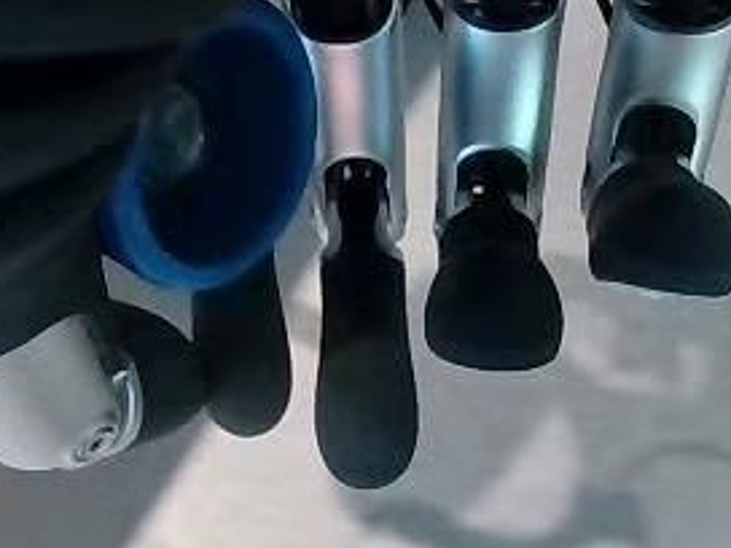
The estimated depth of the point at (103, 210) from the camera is 126 mm.
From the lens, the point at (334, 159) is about 135 mm away.
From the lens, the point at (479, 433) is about 478 mm away.
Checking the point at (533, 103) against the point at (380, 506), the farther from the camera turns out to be the point at (380, 506).
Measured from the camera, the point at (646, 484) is 437 mm away.
